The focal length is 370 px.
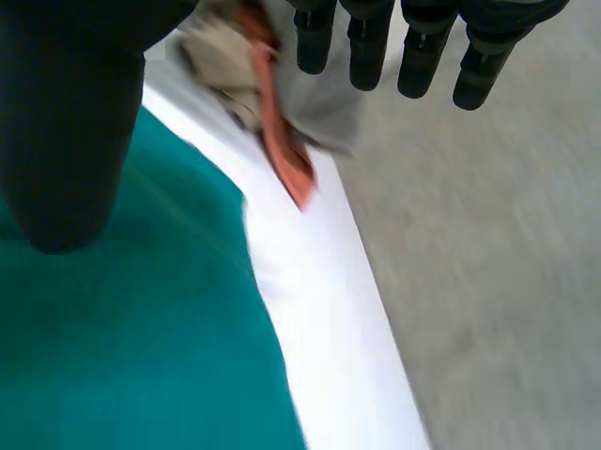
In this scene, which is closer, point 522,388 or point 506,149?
point 522,388

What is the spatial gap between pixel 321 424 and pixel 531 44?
0.766 meters

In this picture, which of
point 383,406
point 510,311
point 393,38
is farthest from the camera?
point 393,38

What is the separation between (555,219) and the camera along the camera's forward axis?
1.884 feet

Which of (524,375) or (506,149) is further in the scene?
(506,149)

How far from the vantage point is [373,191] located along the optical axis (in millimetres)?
760

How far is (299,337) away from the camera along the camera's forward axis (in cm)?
33.5

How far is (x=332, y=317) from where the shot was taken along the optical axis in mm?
424

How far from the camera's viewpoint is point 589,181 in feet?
1.867

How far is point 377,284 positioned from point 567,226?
315 millimetres

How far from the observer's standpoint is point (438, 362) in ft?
1.937

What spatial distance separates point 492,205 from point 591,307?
0.670ft

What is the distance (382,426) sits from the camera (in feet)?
1.370

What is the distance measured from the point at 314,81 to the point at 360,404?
1.168ft

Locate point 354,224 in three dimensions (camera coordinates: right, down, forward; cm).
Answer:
(11.5, 0.5, 74.5)

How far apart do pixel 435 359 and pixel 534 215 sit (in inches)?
11.16

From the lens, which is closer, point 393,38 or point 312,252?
point 312,252

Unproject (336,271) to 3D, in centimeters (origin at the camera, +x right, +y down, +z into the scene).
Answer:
(5.4, 6.8, 50.6)

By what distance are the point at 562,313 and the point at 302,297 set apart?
411mm

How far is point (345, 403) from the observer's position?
35.6cm

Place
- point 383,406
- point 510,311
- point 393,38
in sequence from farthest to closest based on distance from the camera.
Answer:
point 393,38 → point 510,311 → point 383,406

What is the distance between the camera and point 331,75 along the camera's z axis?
1.385 feet

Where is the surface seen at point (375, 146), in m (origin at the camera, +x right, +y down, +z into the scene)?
(0.167, -0.162, 0.796)
